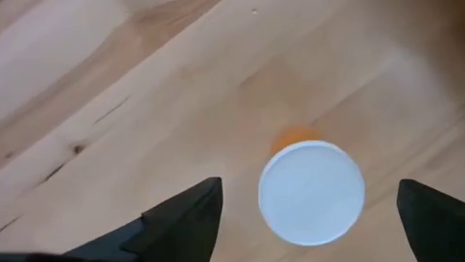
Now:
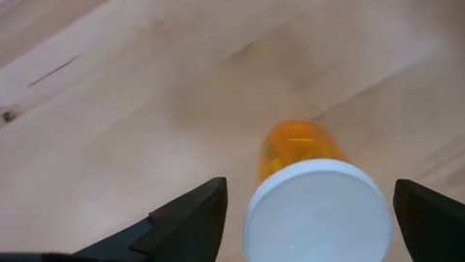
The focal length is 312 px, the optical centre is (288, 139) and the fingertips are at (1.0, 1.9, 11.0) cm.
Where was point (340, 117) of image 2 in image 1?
[329, 122]
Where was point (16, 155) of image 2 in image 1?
[83, 179]
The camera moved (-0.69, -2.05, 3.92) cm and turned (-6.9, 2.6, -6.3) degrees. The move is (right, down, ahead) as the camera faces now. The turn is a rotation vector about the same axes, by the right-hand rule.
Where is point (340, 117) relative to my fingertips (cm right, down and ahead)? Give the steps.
Match in image 1: (329, 122)
Lens distortion: small
With the camera's turn undone = (329, 122) rotated by (6.9, -2.6, 6.3) degrees = (319, 88)
Parallax in y = 88 - 117 = -29 px
Pixels from centre = 88 - 139 = -51 px
Depth = (focal length × move down - pixels from centre × move ahead) / parallax = (312 × (-2.05) - (-51) × 3.92) / (-29) = (-639.6 - (-199.92)) / (-29) = -439.68 / (-29) = 15.2 cm
Right of the camera = (x - centre x) × depth / focal length = (340 - 288) × 15.2 / 312 = 2.5 cm
Down from the camera = (y - centre y) × depth / focal length = (117 - 139) × 15.2 / 312 = -1.1 cm
From the fingertips = (right, down, depth) - fingertips = (2.5, -1.1, 15.2) - (1.0, 1.9, 11.0) = (1.5, -3.0, 4.2) cm
If I closed now, would that point be between the fingertips? no
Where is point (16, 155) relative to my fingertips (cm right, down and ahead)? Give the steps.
Match in image 1: (83, 179)
Lens distortion: small
With the camera's turn undone = (83, 179) rotated by (6.9, -2.6, 6.3) degrees = (62, 118)
Parallax in x = 62 - 16 = 46 px
Pixels from centre = 62 - 288 = -226 px
Depth = (focal length × move right - pixels from centre × move ahead) / parallax = (312 × (-0.69) - (-226) × 3.92) / 46 = (-215.28 - (-885.92)) / 46 = 670.64 / 46 = 14.6 cm
Right of the camera ≈ -12.9 cm
Down from the camera ≈ 0.8 cm
From the fingertips = (right, down, depth) - fingertips = (-12.9, 0.8, 14.6) - (1.0, 1.9, 11.0) = (-13.9, -1.1, 3.6) cm
If I closed now, would that point be between the fingertips? no
